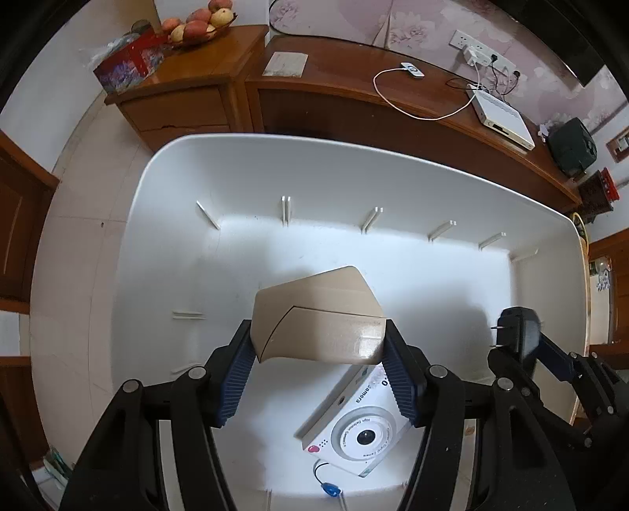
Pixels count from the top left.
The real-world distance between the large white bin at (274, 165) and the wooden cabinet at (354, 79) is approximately 0.731m.
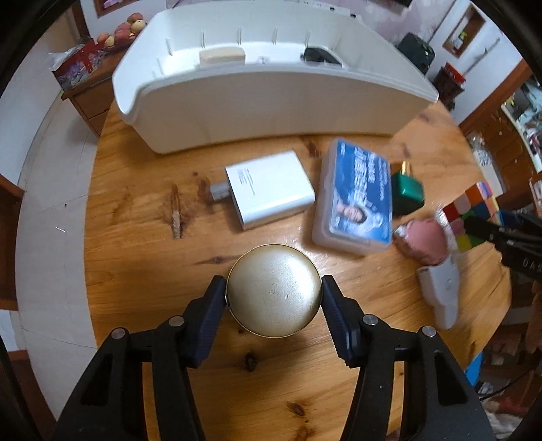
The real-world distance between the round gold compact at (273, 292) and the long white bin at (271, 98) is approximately 0.128m.
